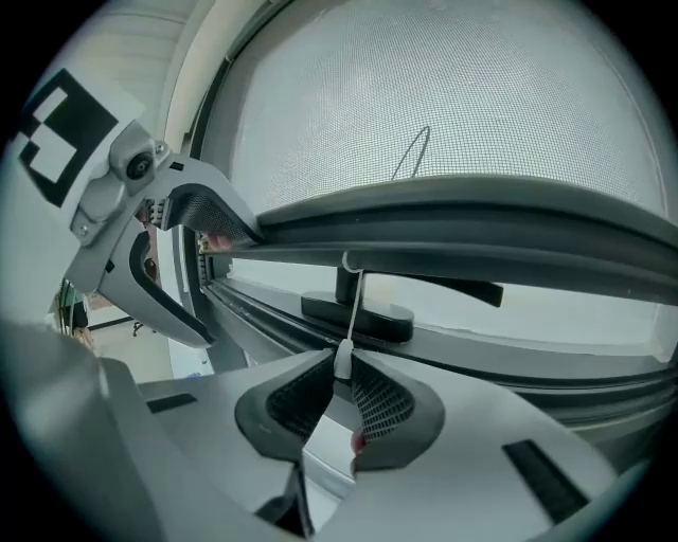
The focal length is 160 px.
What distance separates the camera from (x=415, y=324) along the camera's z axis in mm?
140

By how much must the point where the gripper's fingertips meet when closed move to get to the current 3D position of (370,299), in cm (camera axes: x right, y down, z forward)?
(3.3, -2.8, 3.8)

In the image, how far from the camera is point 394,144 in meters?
0.131

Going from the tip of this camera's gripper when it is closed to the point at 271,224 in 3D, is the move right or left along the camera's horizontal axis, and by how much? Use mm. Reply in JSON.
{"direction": "left", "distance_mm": 55}

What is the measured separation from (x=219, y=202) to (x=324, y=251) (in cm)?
9.5

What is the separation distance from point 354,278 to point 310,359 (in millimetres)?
72

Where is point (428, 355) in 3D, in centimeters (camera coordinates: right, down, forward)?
(6.2, 5.9, 9.8)

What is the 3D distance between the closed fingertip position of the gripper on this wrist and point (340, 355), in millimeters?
9

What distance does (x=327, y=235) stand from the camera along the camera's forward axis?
0.103 meters

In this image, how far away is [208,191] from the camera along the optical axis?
92mm

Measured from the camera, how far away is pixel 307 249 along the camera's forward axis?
10.5 centimetres

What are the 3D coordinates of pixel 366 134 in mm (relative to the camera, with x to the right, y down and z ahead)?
(27, -153, 144)

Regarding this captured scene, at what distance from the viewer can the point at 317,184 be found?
7.52 inches

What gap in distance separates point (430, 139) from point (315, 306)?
200 mm

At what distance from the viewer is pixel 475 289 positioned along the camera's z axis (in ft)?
0.245

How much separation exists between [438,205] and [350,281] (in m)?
0.090

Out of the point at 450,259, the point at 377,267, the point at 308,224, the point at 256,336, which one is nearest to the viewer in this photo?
the point at 450,259

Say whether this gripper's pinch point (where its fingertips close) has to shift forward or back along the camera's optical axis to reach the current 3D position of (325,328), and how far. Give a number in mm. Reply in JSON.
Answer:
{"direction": "forward", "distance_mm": 36}

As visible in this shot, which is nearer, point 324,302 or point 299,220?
point 299,220

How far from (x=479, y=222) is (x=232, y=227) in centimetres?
17.2

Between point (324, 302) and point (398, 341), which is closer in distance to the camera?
point (398, 341)

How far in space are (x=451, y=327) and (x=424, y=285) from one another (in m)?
0.048

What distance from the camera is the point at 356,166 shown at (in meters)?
0.158

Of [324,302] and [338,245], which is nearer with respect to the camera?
[338,245]

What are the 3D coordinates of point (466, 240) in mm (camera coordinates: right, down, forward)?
(56, -14, 60)

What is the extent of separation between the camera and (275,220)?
0.409 ft

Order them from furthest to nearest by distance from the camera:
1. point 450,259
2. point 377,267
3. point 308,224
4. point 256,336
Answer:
point 256,336 → point 308,224 → point 377,267 → point 450,259
